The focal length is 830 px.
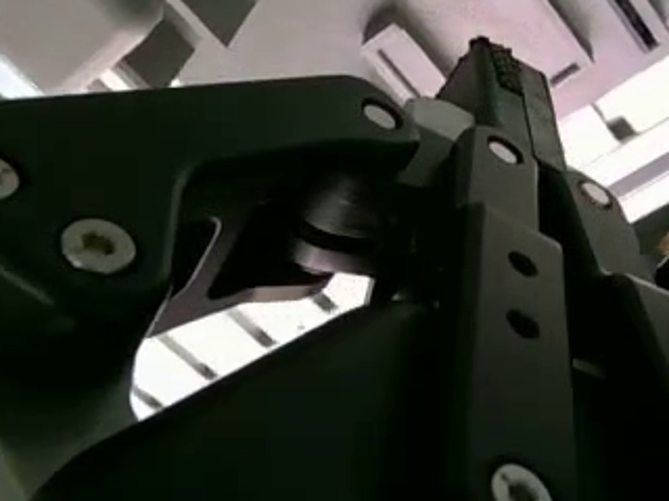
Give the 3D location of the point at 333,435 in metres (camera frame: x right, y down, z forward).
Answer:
(0.000, 0.016, 0.075)

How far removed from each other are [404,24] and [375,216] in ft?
0.643

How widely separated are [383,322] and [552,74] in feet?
0.744

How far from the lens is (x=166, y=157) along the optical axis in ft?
0.304

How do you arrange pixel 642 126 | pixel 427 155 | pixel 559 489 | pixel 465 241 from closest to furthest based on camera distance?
pixel 559 489, pixel 465 241, pixel 427 155, pixel 642 126

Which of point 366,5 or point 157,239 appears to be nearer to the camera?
point 157,239

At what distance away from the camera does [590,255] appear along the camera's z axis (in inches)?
4.37

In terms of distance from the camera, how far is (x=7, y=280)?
0.246 ft

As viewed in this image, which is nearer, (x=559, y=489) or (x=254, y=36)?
(x=559, y=489)

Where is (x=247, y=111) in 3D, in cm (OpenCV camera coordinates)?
(-1.1, -1.8, 10.5)

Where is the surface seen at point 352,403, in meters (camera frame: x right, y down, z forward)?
(0.002, 0.014, 0.078)

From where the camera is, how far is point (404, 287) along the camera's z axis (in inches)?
4.41

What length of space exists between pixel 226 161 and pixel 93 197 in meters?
0.018

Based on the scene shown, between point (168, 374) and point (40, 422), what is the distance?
372mm

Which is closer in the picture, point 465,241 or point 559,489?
point 559,489

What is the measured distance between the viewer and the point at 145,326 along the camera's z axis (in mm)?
81

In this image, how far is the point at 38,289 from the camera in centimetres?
7.5

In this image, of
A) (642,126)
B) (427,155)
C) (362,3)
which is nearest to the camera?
(427,155)

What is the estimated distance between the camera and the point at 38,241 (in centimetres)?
7.8

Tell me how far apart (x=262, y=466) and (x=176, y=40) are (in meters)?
0.261

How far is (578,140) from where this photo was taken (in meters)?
0.323

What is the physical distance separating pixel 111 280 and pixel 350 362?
0.023 metres

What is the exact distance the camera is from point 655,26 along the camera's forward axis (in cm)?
25.9
